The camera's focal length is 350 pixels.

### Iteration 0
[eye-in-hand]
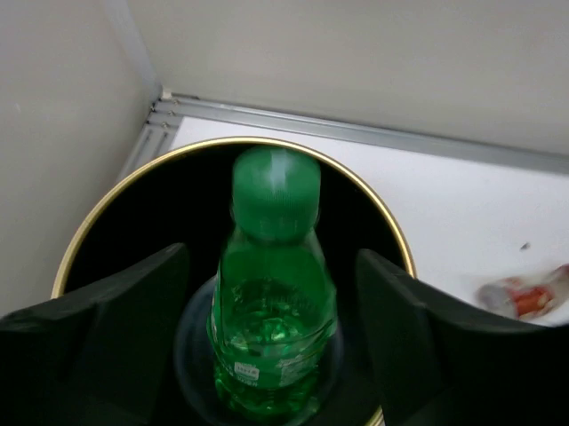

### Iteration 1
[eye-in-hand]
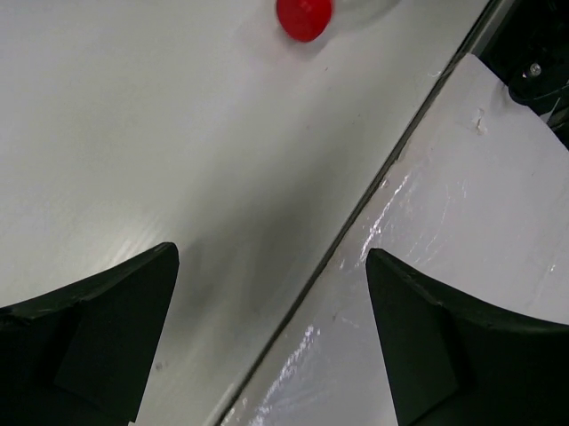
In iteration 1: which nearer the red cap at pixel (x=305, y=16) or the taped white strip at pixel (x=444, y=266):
The red cap.
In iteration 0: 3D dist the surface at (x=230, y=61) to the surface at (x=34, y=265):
41.9 cm.
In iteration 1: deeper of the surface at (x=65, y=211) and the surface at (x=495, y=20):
The surface at (x=495, y=20).
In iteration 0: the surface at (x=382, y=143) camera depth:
60.1 cm.
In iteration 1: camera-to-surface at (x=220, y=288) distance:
20.5 cm.
